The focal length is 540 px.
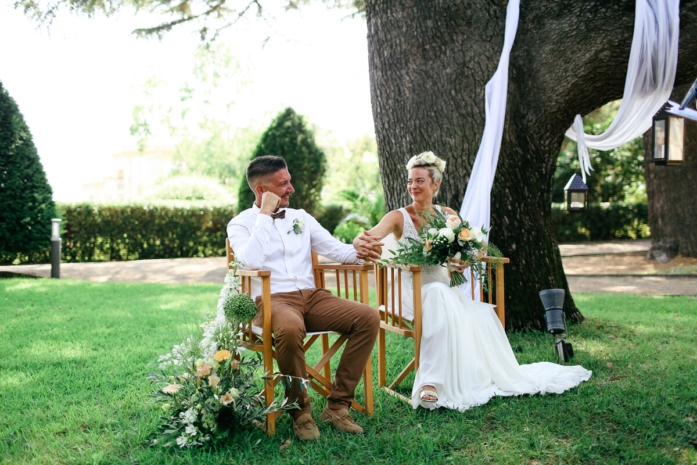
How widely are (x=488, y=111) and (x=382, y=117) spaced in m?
1.01

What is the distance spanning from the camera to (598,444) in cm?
263

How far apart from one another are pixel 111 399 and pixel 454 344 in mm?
2162

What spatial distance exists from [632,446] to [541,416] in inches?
20.3

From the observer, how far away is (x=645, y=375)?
362 cm

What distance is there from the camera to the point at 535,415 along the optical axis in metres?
3.06

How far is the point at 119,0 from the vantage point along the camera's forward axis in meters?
6.61

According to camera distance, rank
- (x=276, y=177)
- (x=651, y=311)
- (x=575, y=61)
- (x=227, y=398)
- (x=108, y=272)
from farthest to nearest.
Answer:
(x=108, y=272) → (x=651, y=311) → (x=575, y=61) → (x=276, y=177) → (x=227, y=398)

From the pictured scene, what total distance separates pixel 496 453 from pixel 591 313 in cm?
404

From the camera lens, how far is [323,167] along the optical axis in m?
13.0

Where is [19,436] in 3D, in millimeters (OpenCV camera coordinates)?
(-1698, 1051, 2781)

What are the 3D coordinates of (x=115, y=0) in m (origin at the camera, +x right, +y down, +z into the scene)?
(-2.85, -2.84, 6.59)

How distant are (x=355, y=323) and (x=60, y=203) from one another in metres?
11.2

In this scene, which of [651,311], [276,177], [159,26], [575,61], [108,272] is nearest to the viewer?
[276,177]

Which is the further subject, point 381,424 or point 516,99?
point 516,99

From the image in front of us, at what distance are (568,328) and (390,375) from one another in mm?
2097

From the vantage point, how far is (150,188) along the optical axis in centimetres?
2605

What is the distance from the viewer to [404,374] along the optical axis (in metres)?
3.56

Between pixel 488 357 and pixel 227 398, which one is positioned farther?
pixel 488 357

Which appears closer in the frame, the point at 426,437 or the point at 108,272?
the point at 426,437

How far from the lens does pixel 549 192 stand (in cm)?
516

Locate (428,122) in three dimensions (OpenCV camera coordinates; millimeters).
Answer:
(725, -1000, 4895)

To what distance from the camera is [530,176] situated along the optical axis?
4.98 m
